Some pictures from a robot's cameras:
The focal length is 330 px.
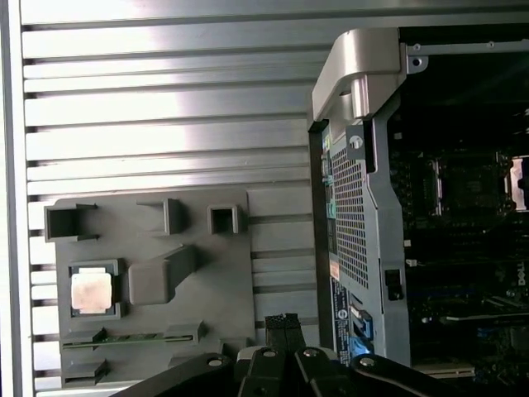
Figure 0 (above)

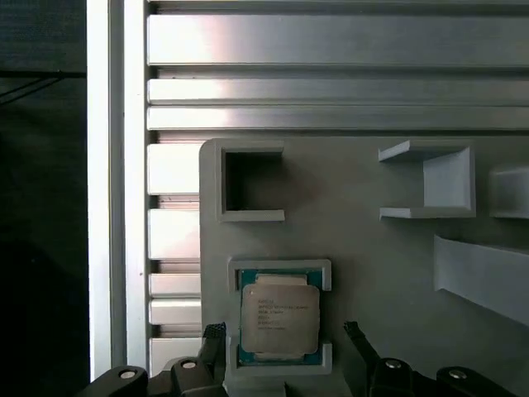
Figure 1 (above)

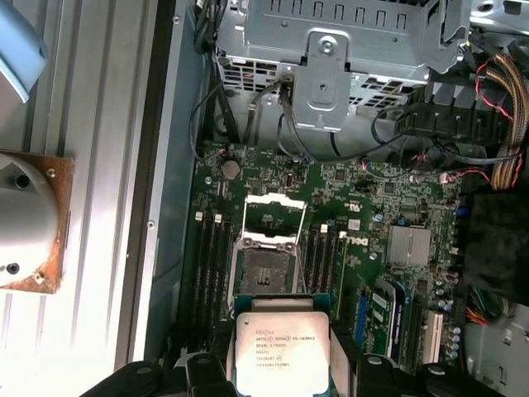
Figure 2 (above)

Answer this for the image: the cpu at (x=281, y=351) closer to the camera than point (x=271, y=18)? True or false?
true

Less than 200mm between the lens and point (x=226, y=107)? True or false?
false

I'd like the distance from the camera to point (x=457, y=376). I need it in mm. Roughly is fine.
roughly 100mm

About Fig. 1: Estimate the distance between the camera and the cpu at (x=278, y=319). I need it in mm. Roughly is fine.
roughly 180mm

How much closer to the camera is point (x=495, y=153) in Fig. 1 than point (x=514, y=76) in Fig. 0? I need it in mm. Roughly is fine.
85mm

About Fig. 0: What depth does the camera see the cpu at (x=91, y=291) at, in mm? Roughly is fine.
roughly 351mm

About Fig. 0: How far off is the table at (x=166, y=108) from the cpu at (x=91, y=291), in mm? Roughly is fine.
roughly 219mm

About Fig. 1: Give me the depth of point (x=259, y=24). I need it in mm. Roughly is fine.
roughly 202mm

